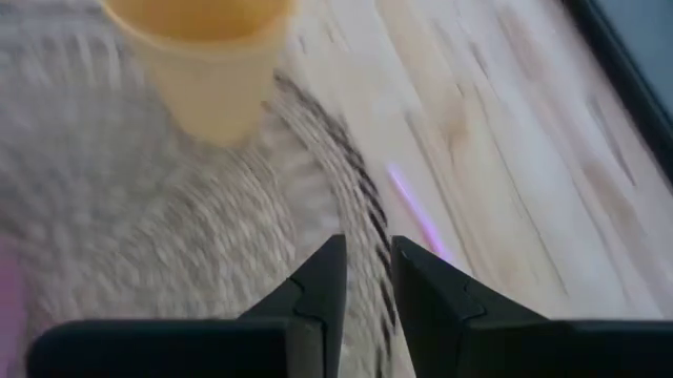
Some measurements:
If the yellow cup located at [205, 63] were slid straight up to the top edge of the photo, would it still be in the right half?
No.
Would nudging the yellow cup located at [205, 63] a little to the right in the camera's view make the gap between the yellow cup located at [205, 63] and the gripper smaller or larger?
Smaller.
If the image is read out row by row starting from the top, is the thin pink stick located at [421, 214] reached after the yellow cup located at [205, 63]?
Yes.
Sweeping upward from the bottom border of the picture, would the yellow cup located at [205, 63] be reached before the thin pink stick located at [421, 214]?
No.
